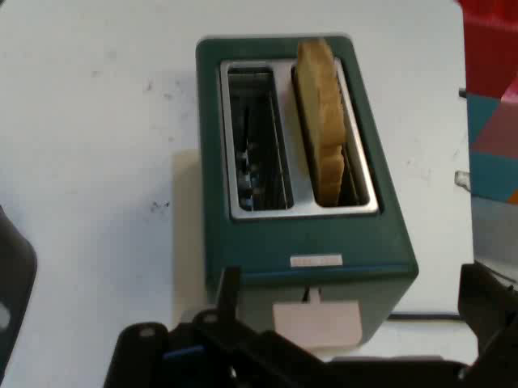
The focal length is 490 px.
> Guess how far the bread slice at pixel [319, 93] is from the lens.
28.7 cm.
